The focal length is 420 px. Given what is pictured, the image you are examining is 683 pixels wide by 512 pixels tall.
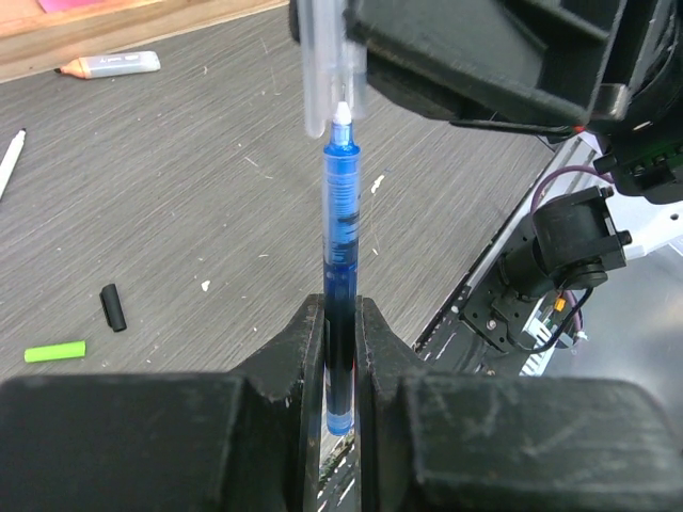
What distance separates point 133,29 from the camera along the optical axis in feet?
1.513

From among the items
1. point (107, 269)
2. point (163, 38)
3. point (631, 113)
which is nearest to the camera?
point (631, 113)

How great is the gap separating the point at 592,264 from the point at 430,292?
16.2 cm

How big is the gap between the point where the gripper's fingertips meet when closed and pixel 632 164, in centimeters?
18.9

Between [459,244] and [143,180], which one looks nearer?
[143,180]

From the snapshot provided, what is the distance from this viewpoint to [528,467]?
0.100 ft

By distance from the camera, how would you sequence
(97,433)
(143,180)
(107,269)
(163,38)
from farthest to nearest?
1. (163,38)
2. (143,180)
3. (107,269)
4. (97,433)

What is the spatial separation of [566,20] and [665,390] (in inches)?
22.78

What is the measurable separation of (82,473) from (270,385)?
4.4 cm

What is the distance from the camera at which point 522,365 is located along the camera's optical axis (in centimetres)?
46.6

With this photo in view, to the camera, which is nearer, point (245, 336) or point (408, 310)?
point (245, 336)

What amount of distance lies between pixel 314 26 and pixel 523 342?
1.524 ft

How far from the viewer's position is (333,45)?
8.7cm

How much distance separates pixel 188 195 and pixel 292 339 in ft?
1.209

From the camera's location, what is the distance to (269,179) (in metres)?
0.466

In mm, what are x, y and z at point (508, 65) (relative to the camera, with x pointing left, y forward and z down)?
(-45, 112, -52)

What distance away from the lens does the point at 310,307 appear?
0.129 meters

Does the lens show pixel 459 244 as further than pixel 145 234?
Yes

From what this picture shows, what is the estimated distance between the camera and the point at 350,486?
0.365 metres

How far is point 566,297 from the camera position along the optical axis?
525mm

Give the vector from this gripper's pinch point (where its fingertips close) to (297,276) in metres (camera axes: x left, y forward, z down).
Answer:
(0.043, 0.280, 0.003)

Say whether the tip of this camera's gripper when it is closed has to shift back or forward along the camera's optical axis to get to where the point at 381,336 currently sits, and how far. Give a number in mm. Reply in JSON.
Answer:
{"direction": "back", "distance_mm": 45}

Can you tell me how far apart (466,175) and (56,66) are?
0.495 m

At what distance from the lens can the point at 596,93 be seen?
4.61 inches

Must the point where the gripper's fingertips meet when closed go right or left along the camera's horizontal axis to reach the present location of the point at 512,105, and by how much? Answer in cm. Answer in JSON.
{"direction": "right", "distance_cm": 4.9}

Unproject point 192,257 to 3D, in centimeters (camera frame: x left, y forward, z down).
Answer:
(14.5, 40.5, 0.0)

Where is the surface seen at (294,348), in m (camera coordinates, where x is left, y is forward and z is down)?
(0.011, 0.095, 0.021)
